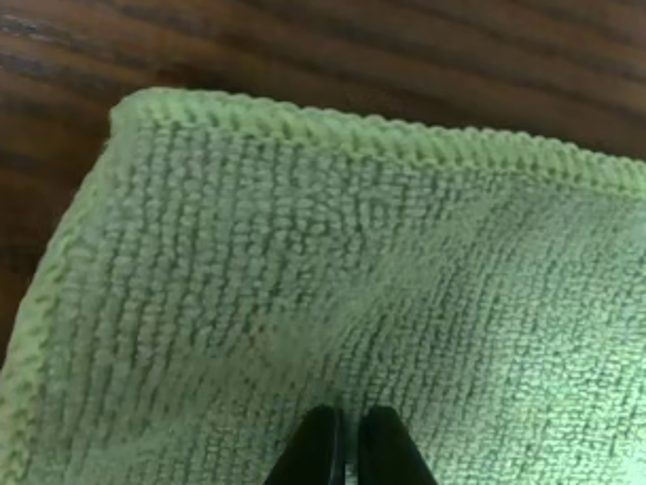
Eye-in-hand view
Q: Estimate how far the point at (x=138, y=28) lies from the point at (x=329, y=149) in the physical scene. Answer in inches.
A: 1.0 inches.
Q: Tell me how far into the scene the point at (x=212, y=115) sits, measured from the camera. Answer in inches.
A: 3.1 inches.
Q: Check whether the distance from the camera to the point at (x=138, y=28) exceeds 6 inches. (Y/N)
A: N.
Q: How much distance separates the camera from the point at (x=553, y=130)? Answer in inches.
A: 3.9 inches.
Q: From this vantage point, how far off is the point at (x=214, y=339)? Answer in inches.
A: 3.5 inches.
